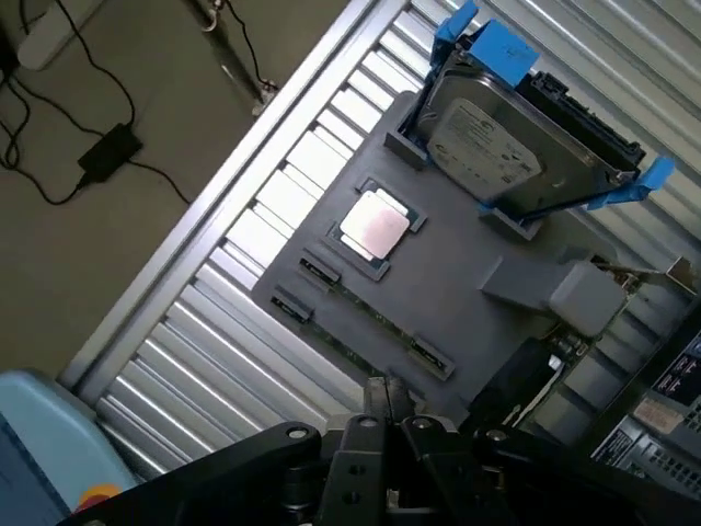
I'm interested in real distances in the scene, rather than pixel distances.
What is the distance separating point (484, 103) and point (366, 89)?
16.0 centimetres

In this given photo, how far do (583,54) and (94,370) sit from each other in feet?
1.55

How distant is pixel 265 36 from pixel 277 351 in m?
1.07

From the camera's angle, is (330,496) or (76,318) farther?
(76,318)

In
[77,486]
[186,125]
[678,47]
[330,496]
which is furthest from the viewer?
[186,125]

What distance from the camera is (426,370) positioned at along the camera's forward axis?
1.119 feet

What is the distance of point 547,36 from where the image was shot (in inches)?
13.39

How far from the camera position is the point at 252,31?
1.16 metres

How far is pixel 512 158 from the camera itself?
23.6cm

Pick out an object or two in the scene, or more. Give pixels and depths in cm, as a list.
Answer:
- floor [142, 230]: 118.5 cm
- square processor chip [375, 227]: 32.4 cm
- ram [364, 320]: 34.1 cm
- blue caddy [515, 136]: 21.3 cm
- grey fixture [460, 275]: 33.8 cm

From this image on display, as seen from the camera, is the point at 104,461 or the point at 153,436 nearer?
the point at 104,461

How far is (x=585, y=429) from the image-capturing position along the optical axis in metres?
0.35

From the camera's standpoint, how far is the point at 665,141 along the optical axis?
34.1 centimetres

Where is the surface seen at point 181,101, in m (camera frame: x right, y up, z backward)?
(-0.458, 0.454, -1.166)

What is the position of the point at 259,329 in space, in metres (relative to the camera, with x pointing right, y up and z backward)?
(-0.074, -0.050, -0.354)

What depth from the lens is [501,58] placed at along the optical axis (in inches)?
7.16

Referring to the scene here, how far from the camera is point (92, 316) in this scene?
1202 mm

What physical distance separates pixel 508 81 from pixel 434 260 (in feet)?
0.57
